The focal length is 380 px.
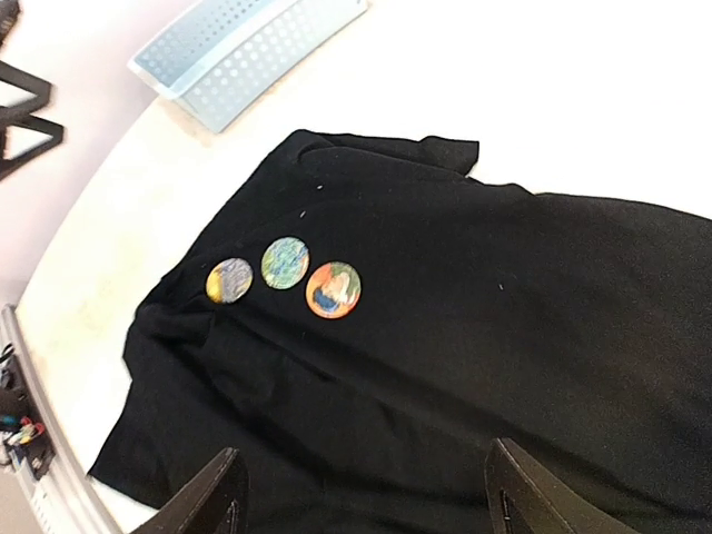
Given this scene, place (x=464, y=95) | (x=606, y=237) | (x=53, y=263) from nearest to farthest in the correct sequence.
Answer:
1. (x=606, y=237)
2. (x=464, y=95)
3. (x=53, y=263)

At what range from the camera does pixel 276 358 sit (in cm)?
26.8

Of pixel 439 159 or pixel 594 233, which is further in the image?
pixel 439 159

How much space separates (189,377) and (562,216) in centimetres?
32.5

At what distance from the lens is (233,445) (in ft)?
0.823

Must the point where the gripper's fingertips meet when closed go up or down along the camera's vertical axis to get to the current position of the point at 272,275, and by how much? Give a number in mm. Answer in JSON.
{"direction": "up", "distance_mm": 45}

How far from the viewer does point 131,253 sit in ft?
1.262

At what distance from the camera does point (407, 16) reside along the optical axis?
0.408 metres

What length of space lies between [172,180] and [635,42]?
571mm

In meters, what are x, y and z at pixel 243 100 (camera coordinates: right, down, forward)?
(-0.134, -0.192, 0.399)

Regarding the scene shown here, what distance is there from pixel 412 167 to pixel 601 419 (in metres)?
0.241

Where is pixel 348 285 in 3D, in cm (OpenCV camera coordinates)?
(-0.7, 1.4, 28.7)

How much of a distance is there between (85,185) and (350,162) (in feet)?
1.589

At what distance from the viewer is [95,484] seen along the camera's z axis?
293 millimetres

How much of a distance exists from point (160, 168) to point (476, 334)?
40.9cm

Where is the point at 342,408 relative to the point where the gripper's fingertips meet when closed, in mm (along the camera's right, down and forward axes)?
(-12, 46, 158)

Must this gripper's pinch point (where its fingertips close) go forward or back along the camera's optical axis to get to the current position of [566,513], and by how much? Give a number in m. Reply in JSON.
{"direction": "back", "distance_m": 0.039}

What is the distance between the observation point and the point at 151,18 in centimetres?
45.1

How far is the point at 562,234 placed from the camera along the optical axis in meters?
0.258

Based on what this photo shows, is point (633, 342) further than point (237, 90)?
No

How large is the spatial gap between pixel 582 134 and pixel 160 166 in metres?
0.473

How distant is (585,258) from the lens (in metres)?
0.246

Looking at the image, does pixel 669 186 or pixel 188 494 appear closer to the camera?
pixel 188 494

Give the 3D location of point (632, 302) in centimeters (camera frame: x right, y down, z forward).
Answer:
(19.8, 2.6, 22.4)

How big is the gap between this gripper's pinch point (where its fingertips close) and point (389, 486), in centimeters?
16.4

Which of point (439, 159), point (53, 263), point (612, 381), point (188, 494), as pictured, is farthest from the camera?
point (53, 263)

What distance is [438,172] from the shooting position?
0.300 m
